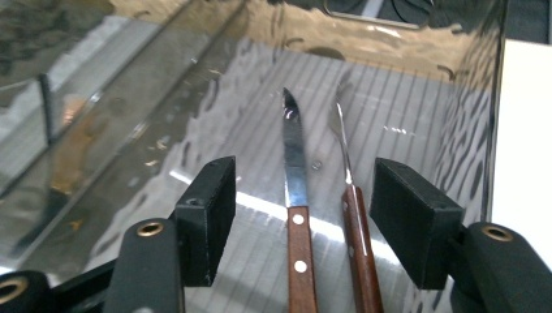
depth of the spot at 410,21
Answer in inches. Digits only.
8.8
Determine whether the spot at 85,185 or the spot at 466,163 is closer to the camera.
spot at 466,163
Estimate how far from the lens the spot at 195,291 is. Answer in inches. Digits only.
6.6
